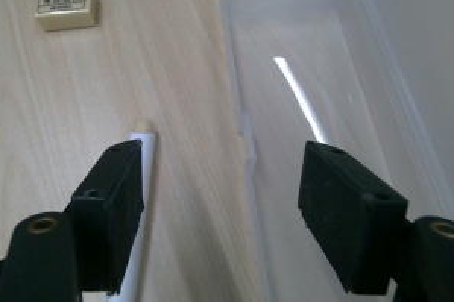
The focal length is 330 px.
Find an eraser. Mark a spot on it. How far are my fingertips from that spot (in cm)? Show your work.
Where the fingertips would meet: at (215, 158), depth ≈ 11.2 cm
Eraser: at (66, 12), depth ≈ 18.6 cm
Ahead = object depth - fingertip depth = 18.6 - 11.2 = 7.4 cm
Right of the fingertips ≈ -7.9 cm
Down from the fingertips ≈ -7.8 cm
Total distance = √(ahead² + right² + down²) = √(7.4² + (-7.9)² + (-7.8)²) = 13.3 cm
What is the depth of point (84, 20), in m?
0.191
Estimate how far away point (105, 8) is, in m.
0.203
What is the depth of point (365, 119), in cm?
16.4
